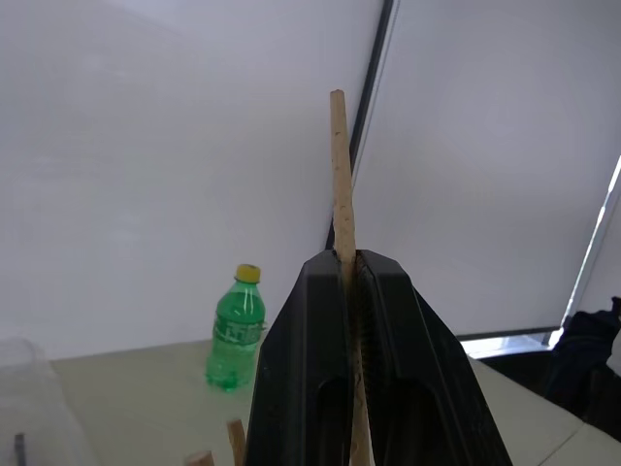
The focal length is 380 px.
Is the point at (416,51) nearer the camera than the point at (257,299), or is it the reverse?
The point at (257,299).

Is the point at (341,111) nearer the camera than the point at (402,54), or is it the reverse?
The point at (341,111).

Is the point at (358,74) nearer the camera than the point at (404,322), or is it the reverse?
The point at (404,322).

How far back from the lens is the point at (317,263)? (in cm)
Approximately 8.2 centimetres.

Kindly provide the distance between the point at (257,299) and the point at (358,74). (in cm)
Approximately 53.9 centimetres.

